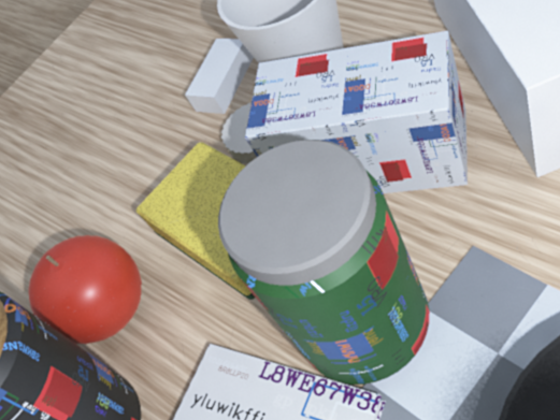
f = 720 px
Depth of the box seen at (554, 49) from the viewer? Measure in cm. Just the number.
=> 40.8
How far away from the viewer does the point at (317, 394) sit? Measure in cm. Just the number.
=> 42.1
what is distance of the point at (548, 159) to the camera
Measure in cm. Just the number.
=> 45.2
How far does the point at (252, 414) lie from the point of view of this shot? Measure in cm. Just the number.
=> 42.9
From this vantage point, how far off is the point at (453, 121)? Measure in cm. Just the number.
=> 43.5
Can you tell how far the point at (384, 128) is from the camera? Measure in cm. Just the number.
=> 44.2
